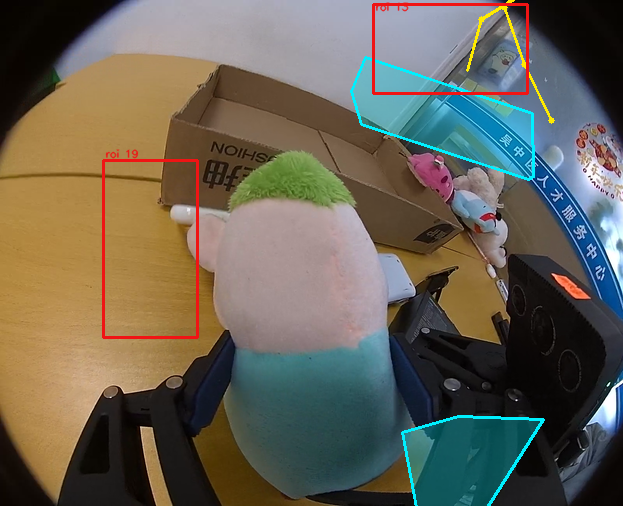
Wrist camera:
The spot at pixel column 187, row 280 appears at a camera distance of 17.2 cm.
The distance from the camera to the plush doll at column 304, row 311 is 9.3 cm.
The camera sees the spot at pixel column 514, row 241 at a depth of 63.9 cm.
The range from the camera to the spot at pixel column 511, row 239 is 64.9 cm.
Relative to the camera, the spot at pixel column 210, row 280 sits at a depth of 18.3 cm.
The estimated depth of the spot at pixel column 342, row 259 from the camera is 9.7 cm.
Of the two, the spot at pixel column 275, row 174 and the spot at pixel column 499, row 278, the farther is the spot at pixel column 499, row 278.
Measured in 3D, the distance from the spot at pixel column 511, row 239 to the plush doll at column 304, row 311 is 92.7 cm.
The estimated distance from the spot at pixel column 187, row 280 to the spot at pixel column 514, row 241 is 96.1 cm.
